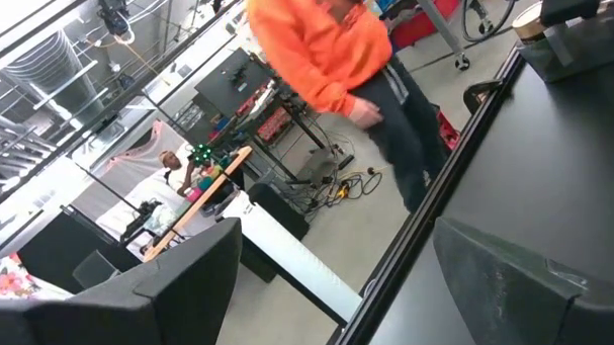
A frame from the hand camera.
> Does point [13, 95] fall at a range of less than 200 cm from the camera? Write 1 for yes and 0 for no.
0
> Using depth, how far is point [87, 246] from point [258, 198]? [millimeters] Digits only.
1643
